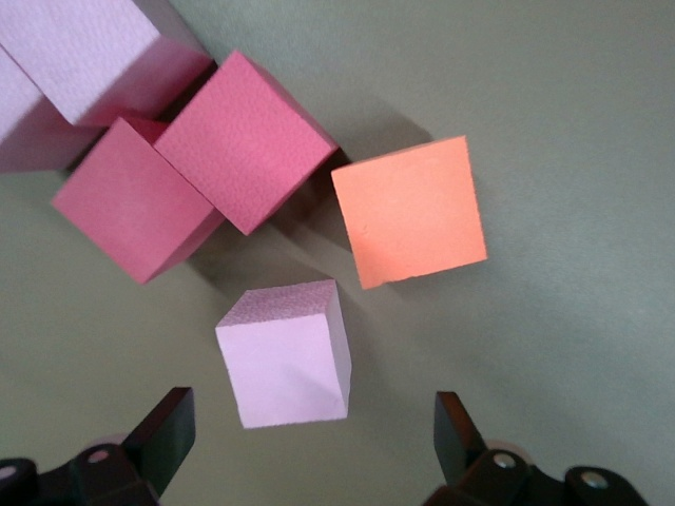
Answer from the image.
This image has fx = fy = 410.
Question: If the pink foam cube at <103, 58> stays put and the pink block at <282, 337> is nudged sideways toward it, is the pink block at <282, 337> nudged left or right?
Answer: left

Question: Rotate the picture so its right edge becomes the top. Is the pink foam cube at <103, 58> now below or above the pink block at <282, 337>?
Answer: below

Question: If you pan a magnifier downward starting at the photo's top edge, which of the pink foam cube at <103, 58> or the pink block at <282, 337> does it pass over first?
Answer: the pink foam cube

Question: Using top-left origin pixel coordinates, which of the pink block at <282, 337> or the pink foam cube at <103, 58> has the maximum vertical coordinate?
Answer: the pink block

